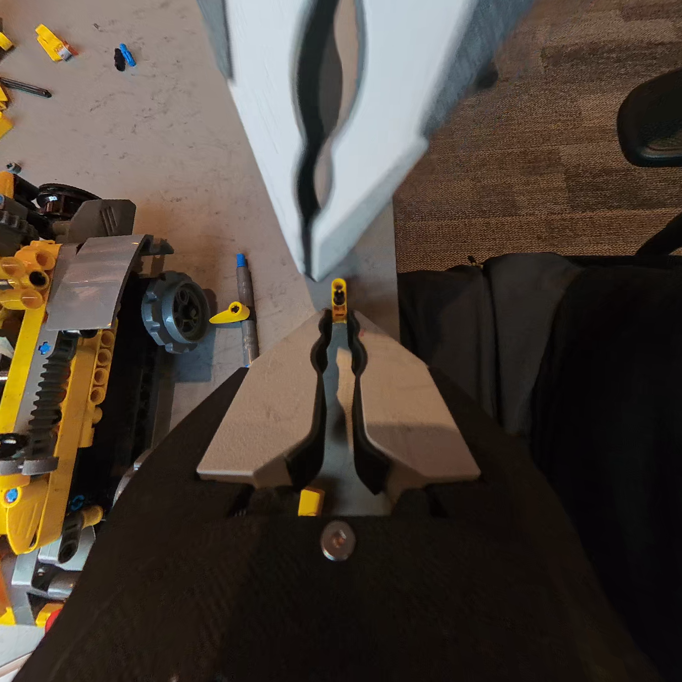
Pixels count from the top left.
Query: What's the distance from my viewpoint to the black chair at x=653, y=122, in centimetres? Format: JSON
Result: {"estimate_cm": 21.5}
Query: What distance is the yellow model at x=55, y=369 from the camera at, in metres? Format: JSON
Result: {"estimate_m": 0.105}
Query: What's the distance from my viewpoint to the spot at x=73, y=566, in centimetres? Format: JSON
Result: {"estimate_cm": 13.5}
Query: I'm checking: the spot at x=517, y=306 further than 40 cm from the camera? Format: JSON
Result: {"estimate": false}
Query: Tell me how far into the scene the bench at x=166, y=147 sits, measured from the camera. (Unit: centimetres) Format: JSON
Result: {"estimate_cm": 19.2}
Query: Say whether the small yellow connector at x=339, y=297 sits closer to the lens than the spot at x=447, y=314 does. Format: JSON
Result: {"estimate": true}
